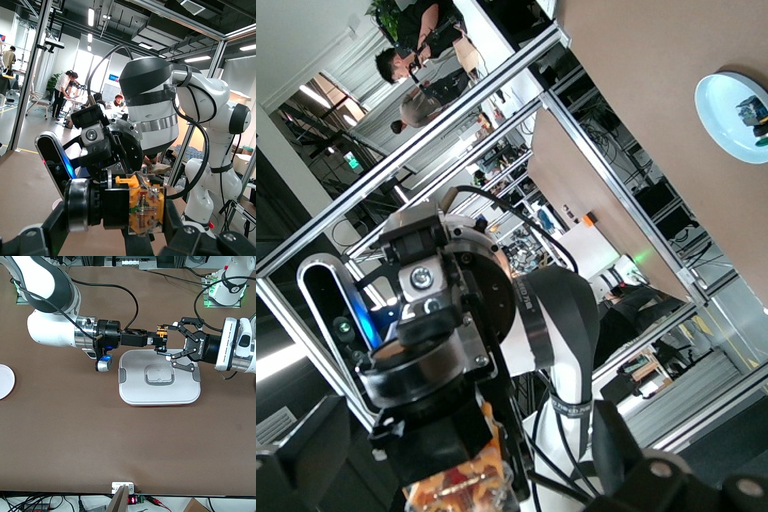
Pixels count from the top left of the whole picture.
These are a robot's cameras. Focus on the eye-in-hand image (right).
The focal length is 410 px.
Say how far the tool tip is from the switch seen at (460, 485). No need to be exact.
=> 3 cm
